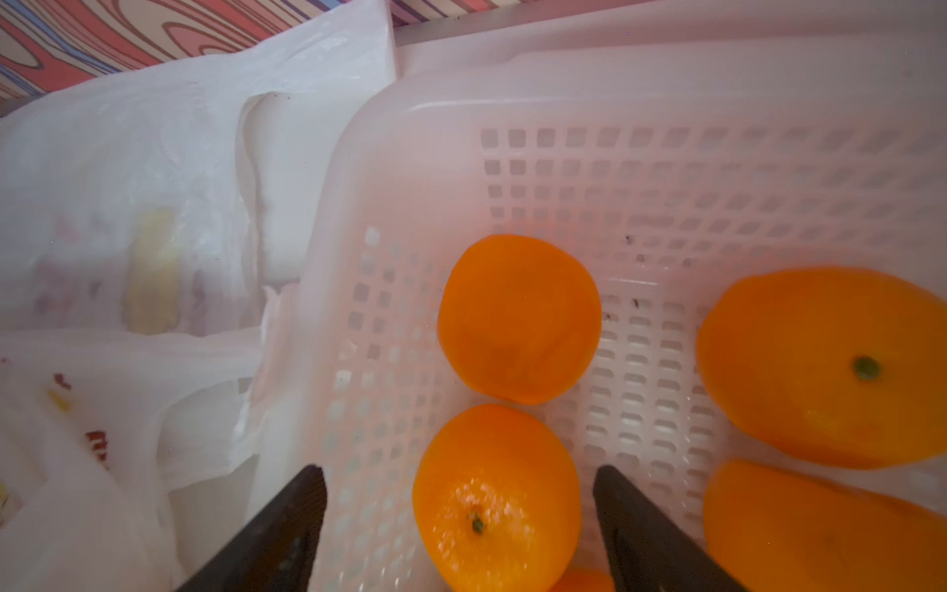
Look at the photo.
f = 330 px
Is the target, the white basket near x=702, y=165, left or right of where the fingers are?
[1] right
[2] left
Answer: 1
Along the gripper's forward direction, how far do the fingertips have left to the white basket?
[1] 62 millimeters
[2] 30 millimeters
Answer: 1
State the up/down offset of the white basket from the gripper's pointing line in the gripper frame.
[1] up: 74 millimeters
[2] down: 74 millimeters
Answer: 1
